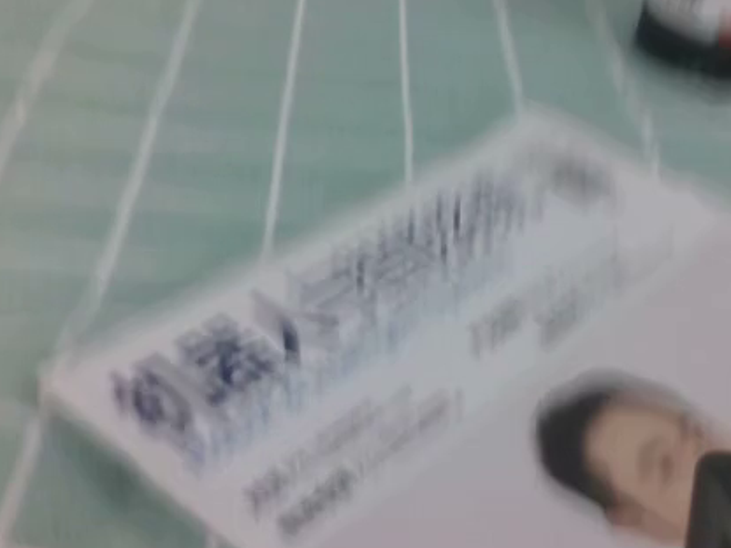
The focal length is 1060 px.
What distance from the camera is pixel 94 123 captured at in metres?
0.363

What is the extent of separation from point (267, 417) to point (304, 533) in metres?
0.035

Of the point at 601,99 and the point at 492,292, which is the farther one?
the point at 601,99

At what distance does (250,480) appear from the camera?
0.770 ft

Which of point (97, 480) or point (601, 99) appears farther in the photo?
point (601, 99)

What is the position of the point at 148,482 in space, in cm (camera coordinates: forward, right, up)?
(23.5, -4.8, -4.6)

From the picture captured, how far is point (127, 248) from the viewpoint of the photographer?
307 millimetres

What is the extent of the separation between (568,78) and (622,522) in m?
0.234

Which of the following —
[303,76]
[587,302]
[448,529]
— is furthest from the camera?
[303,76]

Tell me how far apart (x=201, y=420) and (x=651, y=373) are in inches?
4.68

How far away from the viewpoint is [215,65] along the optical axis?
406 mm

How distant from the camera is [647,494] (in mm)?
247

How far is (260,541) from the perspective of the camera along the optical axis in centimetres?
22.1

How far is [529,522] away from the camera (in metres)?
0.233

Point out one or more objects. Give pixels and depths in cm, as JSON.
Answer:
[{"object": "magazine", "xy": [522, 452], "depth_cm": 25.2}]

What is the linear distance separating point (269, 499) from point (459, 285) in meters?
0.098

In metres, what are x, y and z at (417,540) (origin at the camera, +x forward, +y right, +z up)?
(0.226, 0.011, -0.057)

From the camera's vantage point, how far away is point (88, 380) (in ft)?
0.837
